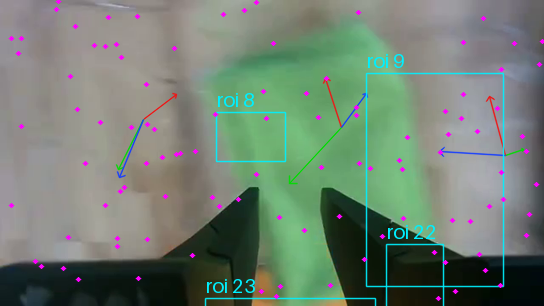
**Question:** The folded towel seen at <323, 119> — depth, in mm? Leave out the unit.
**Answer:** 162

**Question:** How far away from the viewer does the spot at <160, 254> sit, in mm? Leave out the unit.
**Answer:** 238

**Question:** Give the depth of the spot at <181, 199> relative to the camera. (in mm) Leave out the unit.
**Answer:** 225

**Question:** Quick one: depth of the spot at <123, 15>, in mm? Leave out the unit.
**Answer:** 205

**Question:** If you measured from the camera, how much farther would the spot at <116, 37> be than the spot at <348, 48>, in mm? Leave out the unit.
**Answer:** 52

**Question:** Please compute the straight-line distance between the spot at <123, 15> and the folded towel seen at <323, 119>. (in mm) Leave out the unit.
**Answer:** 169

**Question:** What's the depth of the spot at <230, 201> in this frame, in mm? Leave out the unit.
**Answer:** 216

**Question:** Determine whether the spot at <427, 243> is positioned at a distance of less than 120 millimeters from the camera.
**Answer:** Yes.

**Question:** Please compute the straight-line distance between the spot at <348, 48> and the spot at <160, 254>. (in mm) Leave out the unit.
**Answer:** 219

